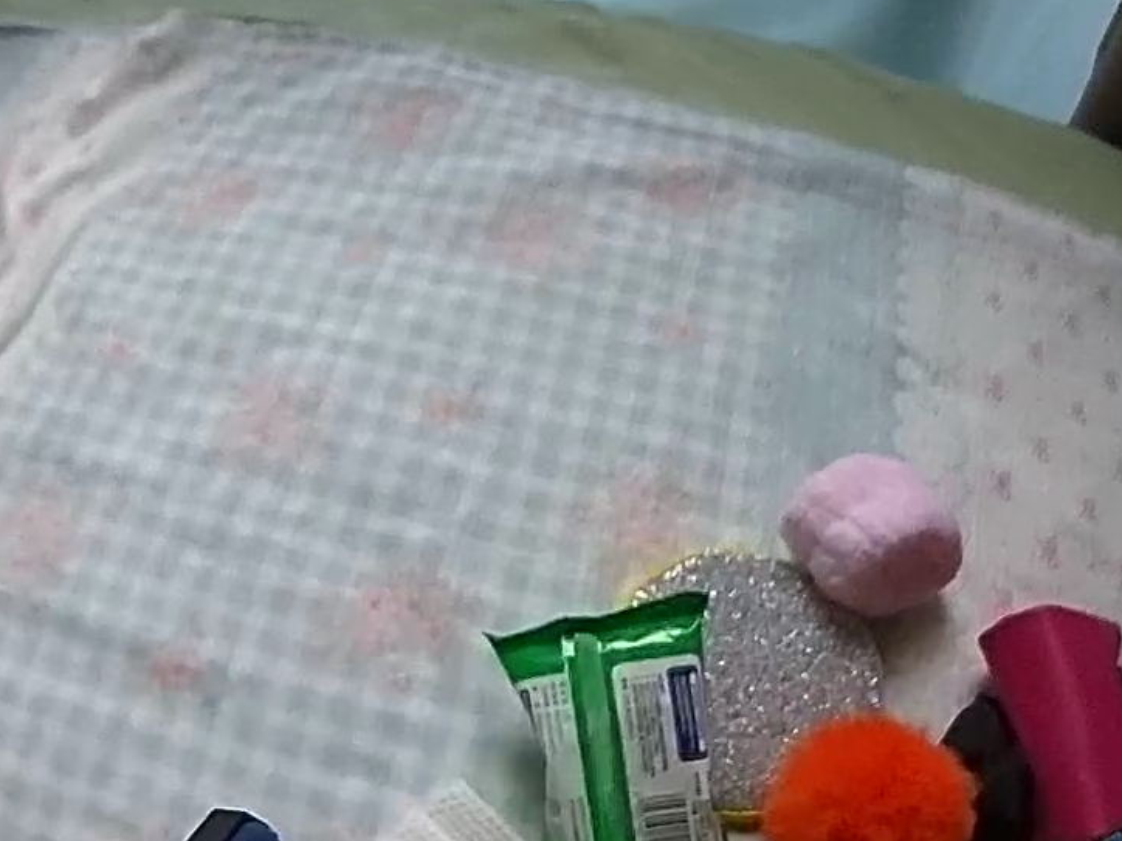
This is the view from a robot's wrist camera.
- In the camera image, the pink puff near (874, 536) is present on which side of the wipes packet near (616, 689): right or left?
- right
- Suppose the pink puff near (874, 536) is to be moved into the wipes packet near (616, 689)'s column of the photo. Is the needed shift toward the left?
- yes
